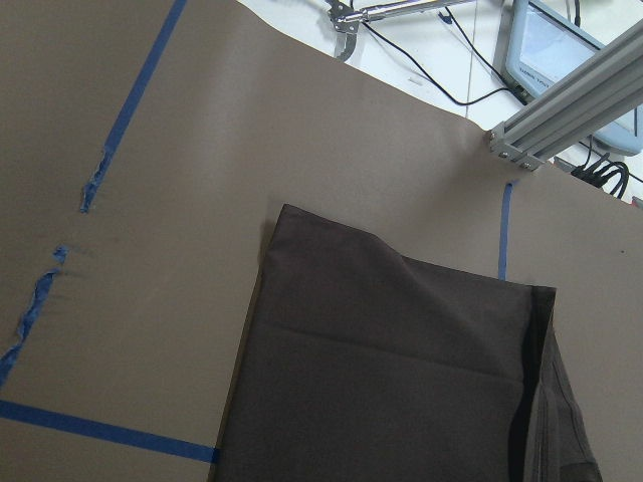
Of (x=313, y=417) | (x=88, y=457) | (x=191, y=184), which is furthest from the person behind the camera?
(x=191, y=184)

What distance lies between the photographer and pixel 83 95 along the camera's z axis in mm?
387

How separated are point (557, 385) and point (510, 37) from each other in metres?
0.588

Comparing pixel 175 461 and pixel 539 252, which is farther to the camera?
pixel 539 252

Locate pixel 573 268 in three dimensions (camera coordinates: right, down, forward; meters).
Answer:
(0.294, 0.029, 0.546)

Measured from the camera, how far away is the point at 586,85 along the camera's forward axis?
43.8 centimetres

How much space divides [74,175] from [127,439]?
0.202 meters

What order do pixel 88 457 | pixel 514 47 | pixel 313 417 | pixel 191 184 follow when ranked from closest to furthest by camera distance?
pixel 88 457
pixel 313 417
pixel 191 184
pixel 514 47

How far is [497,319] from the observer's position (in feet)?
1.566

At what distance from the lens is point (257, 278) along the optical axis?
0.395 metres

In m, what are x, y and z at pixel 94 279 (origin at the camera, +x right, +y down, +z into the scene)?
(-0.168, 0.027, 0.346)

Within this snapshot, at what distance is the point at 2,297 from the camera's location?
319mm

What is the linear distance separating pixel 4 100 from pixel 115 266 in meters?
0.157

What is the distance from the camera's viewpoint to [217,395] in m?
0.353

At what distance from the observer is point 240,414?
353 mm

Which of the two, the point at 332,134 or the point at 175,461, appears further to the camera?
the point at 332,134

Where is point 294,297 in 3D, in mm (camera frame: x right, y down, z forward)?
(-23, 46, 400)

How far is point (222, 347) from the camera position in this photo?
365 mm

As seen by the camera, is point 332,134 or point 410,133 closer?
point 332,134

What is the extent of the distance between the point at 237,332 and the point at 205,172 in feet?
0.465

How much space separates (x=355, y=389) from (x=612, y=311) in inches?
13.87

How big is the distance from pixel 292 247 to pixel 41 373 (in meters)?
0.209

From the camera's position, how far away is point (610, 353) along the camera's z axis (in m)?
0.525
